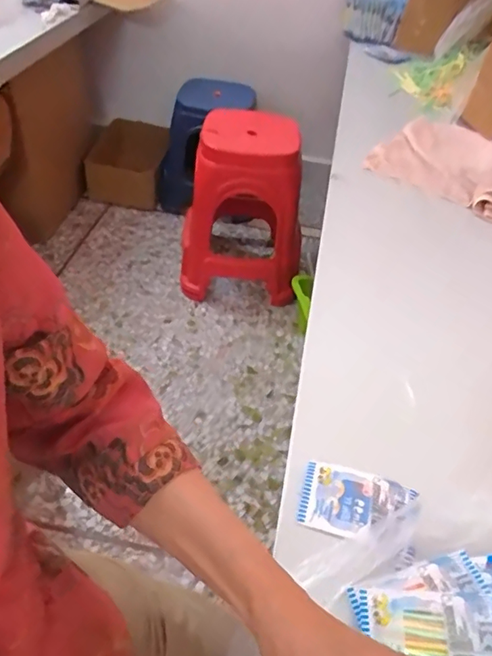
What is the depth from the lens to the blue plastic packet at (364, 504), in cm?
46.8
